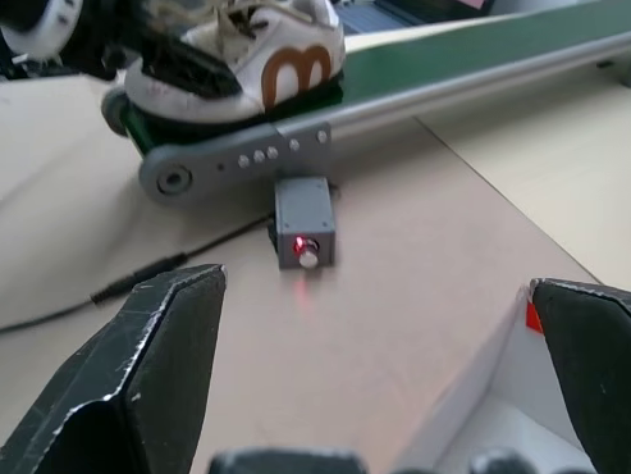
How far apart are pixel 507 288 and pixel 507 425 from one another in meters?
0.106

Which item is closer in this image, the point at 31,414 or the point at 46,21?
the point at 31,414

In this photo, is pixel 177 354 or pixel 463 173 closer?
pixel 177 354

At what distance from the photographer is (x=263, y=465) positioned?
49 mm

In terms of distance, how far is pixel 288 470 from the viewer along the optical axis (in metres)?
0.048

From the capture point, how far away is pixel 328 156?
372 millimetres

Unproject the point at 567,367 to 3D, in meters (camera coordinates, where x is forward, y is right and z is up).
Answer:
(0.088, 0.046, -0.024)

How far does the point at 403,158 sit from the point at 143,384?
0.410 m

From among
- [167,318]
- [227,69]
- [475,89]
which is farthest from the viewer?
[475,89]

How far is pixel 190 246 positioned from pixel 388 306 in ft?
0.468

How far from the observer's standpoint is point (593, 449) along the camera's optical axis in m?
0.078

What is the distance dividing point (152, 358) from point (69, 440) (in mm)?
13

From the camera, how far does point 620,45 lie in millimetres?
516

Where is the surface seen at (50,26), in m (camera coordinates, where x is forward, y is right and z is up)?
(0.251, -0.126, 0.100)

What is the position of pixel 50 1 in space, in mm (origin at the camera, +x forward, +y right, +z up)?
(246, -123, 110)

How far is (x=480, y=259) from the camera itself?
1.161 feet

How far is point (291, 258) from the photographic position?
0.334 meters

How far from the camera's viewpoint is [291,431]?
0.254 metres

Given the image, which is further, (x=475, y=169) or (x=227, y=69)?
(x=475, y=169)

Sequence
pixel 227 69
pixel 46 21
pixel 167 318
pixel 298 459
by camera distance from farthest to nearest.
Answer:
pixel 227 69
pixel 46 21
pixel 167 318
pixel 298 459

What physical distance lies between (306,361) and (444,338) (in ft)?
0.279

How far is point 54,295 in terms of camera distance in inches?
12.65

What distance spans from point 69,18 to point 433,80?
0.881ft
